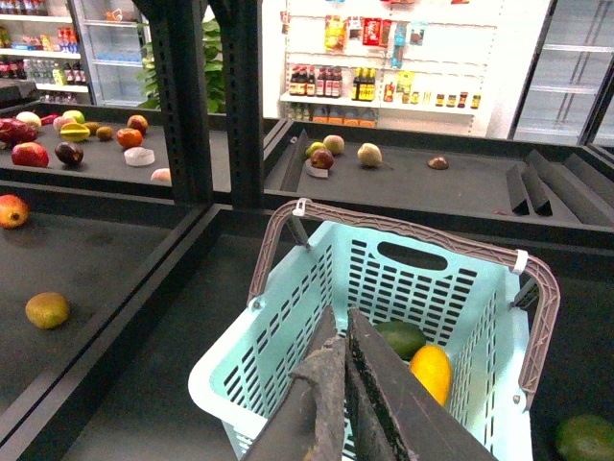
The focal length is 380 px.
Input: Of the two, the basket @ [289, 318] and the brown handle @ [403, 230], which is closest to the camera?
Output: brown handle
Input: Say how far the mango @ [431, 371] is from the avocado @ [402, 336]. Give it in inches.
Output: 3.0
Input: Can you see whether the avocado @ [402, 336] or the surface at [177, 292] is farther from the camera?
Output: surface at [177, 292]
